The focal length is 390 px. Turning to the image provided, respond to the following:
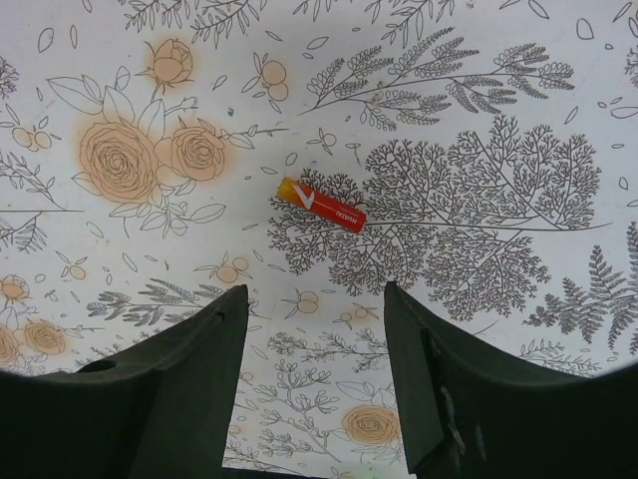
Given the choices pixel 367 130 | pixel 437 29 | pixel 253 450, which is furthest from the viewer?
pixel 253 450

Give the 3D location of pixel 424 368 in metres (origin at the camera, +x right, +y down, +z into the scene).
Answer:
(0.025, 0.030, 0.093)

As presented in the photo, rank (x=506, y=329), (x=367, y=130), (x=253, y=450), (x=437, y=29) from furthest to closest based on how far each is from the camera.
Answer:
(x=253, y=450) → (x=506, y=329) → (x=367, y=130) → (x=437, y=29)

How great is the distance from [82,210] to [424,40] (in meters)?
0.18

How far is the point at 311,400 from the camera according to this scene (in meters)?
0.26

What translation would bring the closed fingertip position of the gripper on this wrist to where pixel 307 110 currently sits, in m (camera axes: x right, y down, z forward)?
(-0.004, -0.078, 0.022)

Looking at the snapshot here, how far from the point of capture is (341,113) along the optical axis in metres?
0.17

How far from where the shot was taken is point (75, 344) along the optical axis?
0.824 ft

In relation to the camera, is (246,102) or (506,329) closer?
(246,102)

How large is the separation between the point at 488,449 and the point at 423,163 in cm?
13.7

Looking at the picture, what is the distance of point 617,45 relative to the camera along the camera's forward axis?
0.492ft

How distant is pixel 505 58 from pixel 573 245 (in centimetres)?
9.6

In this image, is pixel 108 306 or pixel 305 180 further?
pixel 108 306

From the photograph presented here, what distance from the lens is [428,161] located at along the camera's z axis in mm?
177

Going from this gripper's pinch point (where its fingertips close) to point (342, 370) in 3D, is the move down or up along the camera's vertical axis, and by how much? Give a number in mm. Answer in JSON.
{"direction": "down", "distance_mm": 59}

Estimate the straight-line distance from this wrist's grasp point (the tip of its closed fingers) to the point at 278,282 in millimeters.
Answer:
69

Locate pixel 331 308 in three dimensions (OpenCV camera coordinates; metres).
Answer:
(0.007, 0.036, 0.220)

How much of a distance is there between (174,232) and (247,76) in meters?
0.09

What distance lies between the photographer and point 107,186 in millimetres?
197

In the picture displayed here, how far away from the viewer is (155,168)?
0.625 ft

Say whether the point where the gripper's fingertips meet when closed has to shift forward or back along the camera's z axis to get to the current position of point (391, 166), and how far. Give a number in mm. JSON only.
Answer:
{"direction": "forward", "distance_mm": 30}

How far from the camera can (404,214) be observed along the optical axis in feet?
0.62

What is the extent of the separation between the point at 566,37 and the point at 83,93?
206 mm

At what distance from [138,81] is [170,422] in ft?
0.51

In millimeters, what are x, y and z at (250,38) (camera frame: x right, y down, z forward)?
(-28, -85, 160)

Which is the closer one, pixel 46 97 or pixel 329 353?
pixel 46 97

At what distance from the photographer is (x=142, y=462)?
0.07 metres
